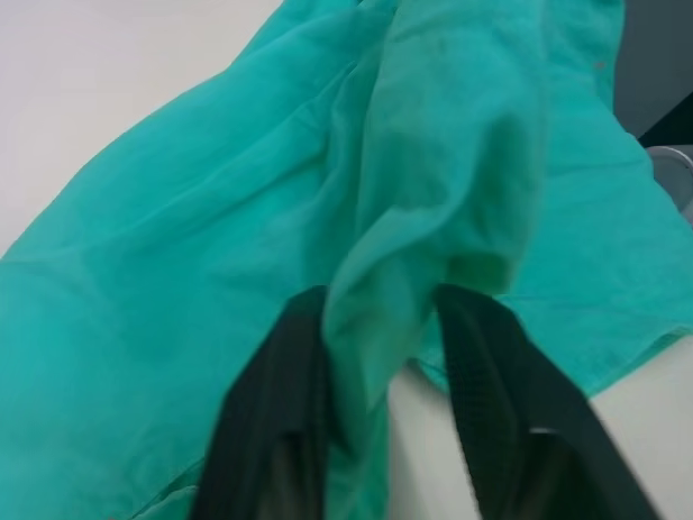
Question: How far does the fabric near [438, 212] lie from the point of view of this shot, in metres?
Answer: 0.080m

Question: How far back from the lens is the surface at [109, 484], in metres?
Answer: 0.113m

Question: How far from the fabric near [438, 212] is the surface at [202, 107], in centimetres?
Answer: 10.6cm

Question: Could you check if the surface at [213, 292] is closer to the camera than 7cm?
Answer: nope

